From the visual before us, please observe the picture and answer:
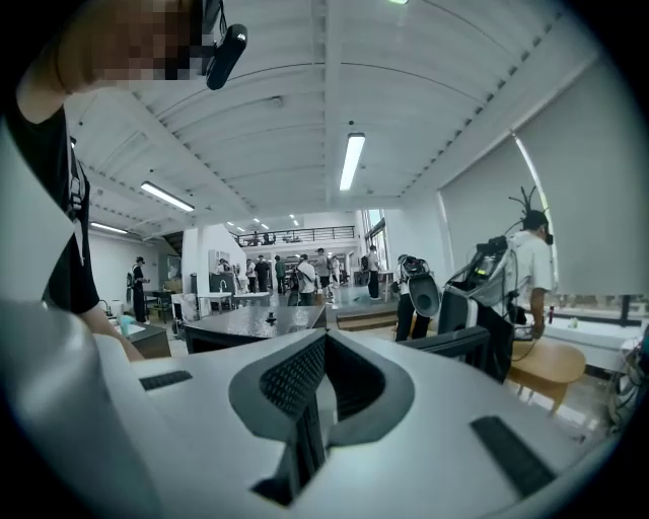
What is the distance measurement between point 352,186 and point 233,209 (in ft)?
9.756

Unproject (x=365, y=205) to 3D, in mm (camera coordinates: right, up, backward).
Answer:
(878, 1168, -3479)

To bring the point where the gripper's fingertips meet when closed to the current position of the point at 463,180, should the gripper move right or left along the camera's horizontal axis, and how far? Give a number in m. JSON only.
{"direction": "right", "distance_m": 2.186}

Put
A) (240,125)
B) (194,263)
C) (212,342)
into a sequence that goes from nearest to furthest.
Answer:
(212,342) < (240,125) < (194,263)

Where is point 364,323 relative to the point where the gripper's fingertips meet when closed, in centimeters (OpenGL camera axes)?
(69.0, -125.9, -260.7)

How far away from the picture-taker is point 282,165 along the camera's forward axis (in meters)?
2.131

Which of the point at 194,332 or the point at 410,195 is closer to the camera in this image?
the point at 194,332

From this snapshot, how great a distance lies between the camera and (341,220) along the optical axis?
15.284ft

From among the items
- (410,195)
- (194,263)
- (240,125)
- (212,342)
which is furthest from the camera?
(194,263)

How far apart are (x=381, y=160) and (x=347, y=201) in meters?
1.358

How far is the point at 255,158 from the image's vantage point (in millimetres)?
1874

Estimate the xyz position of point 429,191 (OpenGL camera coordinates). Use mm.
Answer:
(1919, 1209, -2486)

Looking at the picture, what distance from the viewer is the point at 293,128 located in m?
1.468

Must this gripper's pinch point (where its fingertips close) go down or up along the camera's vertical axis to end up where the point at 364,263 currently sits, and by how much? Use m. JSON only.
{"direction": "down", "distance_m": 0.177}

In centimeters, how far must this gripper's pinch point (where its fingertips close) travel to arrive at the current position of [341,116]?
202.1

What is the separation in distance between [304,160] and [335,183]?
82.7 centimetres

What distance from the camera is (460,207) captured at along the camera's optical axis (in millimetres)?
2025

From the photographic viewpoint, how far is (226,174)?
6.823 feet

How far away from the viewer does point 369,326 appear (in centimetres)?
261.2

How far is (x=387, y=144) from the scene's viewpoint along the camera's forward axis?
1.828 m

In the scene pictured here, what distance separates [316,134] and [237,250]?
3943 mm

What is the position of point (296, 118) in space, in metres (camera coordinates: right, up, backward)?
(-0.348, 1.495, -1.331)

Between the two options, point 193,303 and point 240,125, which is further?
point 193,303

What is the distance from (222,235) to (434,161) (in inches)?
208.64

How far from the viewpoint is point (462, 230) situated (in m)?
2.051

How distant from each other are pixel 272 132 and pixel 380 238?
391.5 centimetres
